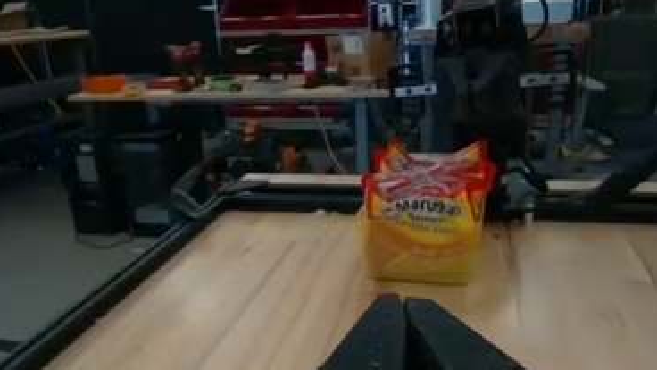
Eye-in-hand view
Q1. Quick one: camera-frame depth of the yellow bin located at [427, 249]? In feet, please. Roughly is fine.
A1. 2 ft

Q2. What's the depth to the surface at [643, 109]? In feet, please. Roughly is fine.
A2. 11 ft

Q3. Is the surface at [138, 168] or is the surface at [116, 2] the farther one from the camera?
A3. the surface at [116, 2]

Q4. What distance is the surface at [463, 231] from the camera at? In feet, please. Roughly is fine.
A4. 2 ft

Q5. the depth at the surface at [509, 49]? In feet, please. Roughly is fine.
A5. 2 ft

